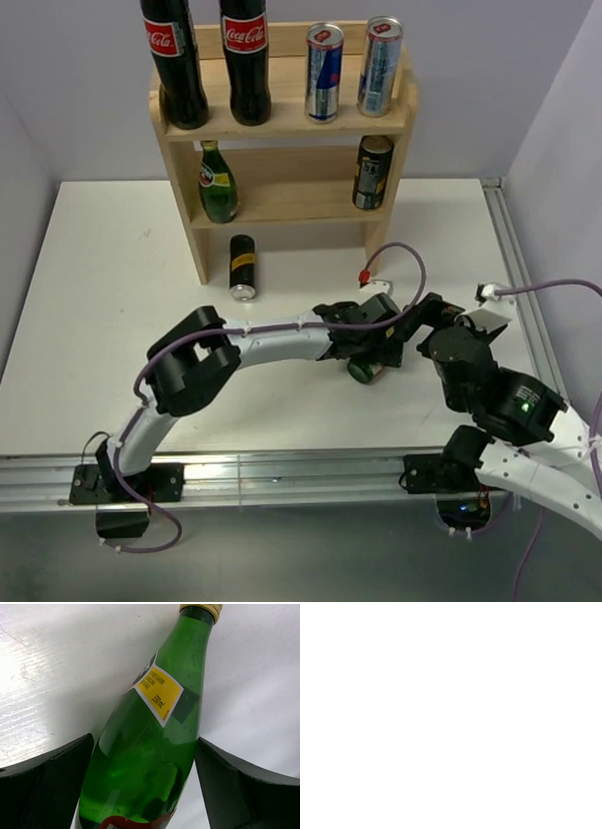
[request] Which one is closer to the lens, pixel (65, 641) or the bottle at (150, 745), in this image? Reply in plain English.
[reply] Of pixel (65, 641) and the bottle at (150, 745), the lower depth value goes to the bottle at (150, 745).
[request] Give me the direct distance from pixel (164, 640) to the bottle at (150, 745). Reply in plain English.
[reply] Taking depth into account, pixel (164, 640) and the bottle at (150, 745) are 9.1 centimeters apart.
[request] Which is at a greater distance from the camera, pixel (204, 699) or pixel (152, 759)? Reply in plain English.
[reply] Comparing pixel (204, 699) with pixel (152, 759), the object at greater depth is pixel (204, 699).
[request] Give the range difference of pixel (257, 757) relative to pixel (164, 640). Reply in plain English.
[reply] The range offset of pixel (257, 757) beyond pixel (164, 640) is 7.2 centimeters.
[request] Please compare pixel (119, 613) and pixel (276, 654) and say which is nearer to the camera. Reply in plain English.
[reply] Pixel (119, 613) and pixel (276, 654) differ in depth, and the closer of them is pixel (119, 613).
